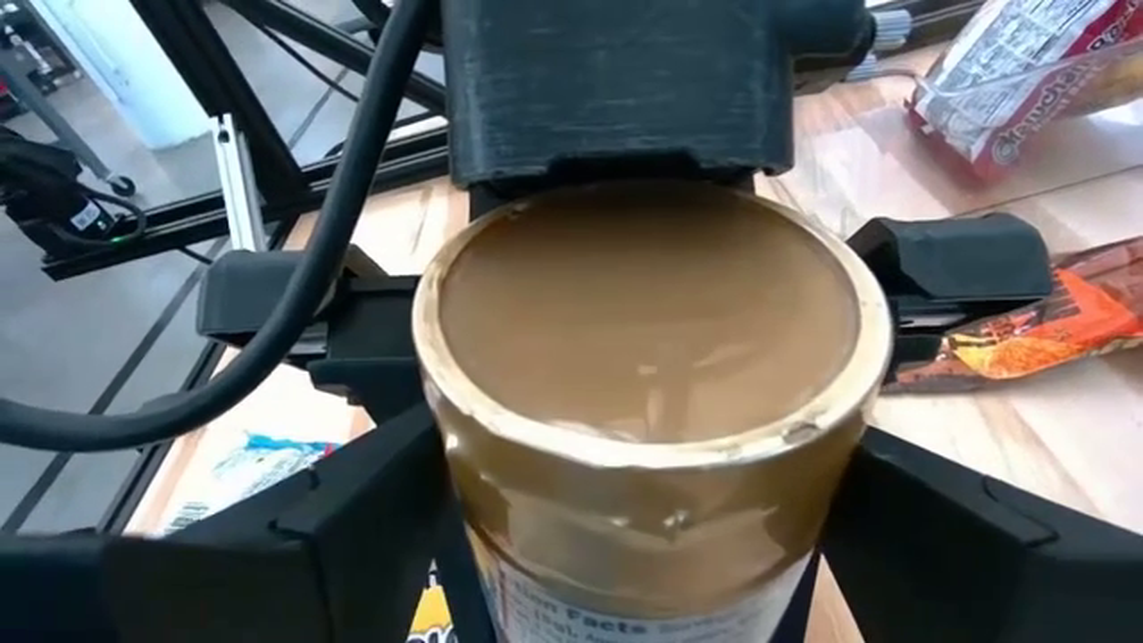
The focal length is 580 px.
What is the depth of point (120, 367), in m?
2.005
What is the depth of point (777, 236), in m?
0.080
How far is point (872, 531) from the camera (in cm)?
8.1
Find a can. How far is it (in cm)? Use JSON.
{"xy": [652, 329], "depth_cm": 7.1}
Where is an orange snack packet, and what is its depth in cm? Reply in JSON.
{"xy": [1084, 322], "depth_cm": 24.3}
